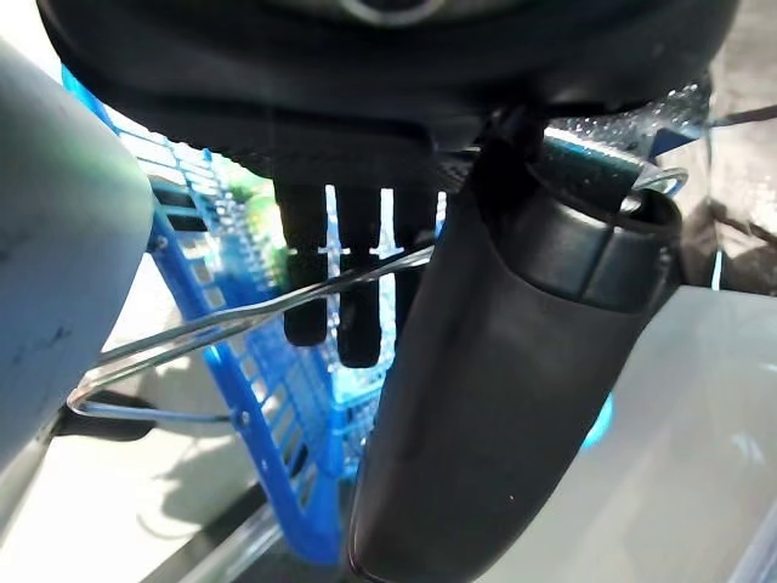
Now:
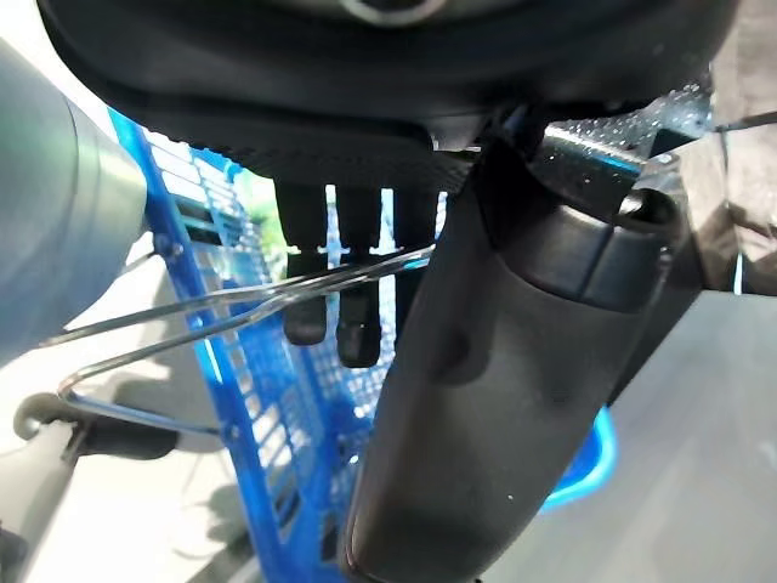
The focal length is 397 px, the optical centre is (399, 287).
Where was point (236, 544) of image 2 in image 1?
[212, 526]
